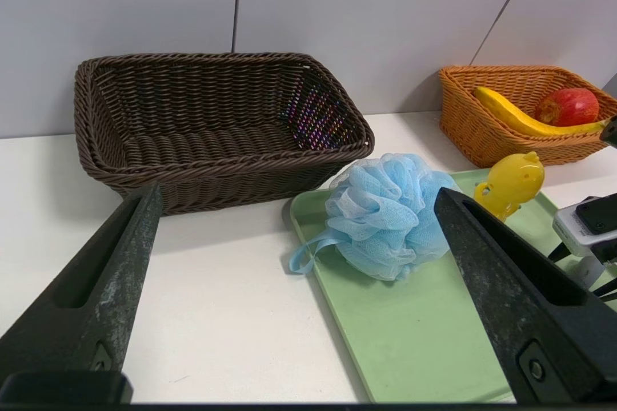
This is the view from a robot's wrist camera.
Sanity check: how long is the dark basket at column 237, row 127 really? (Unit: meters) 0.296m
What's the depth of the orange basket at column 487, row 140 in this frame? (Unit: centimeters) 51.7cm
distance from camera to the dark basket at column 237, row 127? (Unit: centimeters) 51.4cm
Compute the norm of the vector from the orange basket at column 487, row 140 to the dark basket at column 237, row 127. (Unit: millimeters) 352mm
